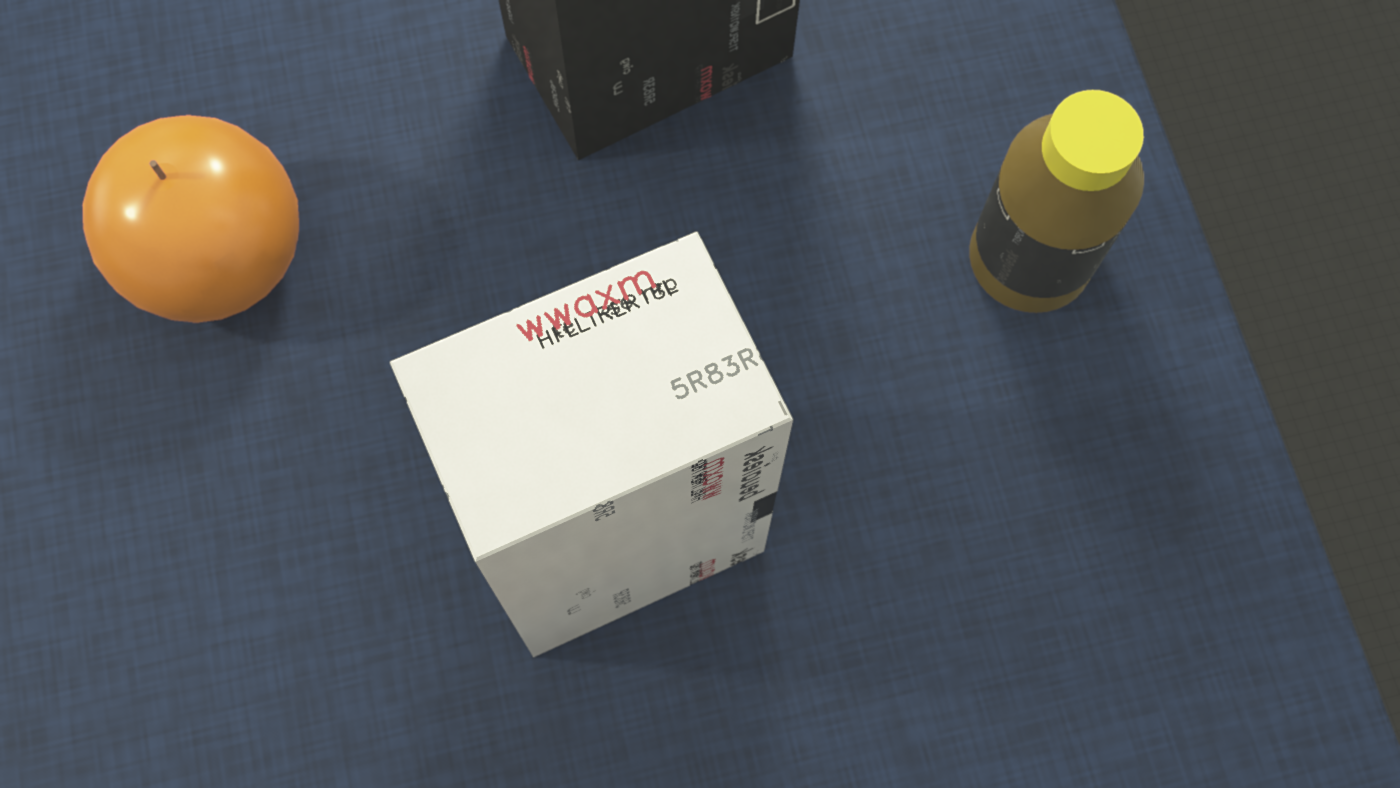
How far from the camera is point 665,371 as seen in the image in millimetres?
407

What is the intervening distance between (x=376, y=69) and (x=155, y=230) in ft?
0.432

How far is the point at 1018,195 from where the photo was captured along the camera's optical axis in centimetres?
52.1

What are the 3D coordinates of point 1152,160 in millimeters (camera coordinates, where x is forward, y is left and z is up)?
(605, -178, 92)

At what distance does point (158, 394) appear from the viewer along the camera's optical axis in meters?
0.571

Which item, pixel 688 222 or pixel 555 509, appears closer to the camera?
pixel 555 509

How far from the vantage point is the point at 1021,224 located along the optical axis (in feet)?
1.730

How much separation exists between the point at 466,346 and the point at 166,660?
0.210m

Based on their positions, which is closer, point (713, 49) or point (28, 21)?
point (713, 49)

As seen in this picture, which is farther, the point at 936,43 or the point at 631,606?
the point at 936,43

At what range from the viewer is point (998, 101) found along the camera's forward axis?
0.613m

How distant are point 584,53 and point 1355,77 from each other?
1.195 m

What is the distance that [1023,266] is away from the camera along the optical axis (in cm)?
55.0

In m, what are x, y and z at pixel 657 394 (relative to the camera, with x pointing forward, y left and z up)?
(0.405, 0.011, 0.000)

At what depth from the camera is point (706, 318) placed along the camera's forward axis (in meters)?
0.412

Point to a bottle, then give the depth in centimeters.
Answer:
(1059, 202), 51.1 centimeters

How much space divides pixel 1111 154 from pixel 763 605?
19.5 cm

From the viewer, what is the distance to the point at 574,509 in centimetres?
39.5
